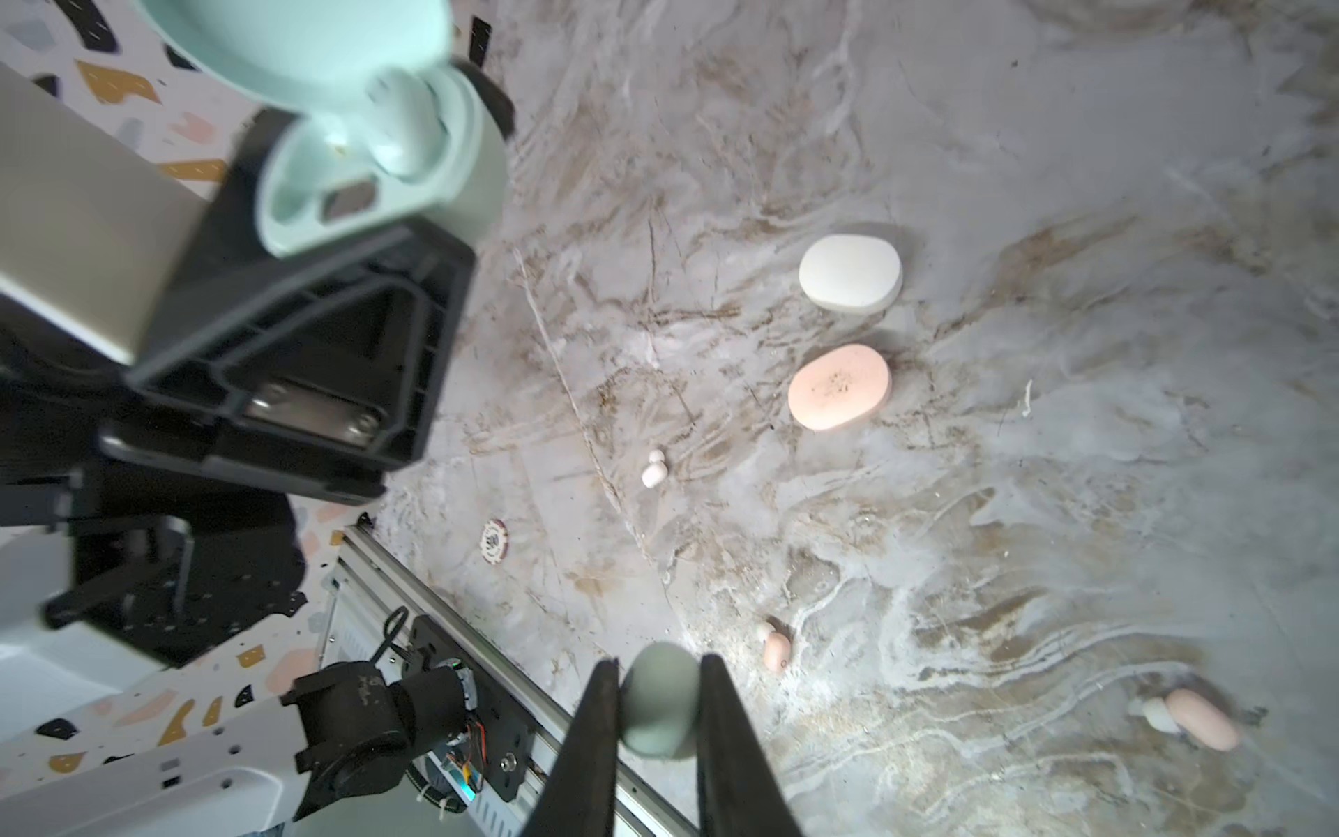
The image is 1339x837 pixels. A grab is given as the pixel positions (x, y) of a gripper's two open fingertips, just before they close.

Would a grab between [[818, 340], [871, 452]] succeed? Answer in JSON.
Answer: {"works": true}

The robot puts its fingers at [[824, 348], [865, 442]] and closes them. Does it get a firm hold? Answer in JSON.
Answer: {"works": true}

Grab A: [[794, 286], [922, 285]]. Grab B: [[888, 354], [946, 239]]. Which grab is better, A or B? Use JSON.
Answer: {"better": "A", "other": "slips"}

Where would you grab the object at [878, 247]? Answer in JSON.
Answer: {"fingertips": [[842, 333], [865, 232]]}

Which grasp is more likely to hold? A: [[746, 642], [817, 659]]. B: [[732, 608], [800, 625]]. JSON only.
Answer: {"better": "A", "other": "slips"}

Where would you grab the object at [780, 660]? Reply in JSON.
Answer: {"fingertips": [[754, 642], [808, 656]]}

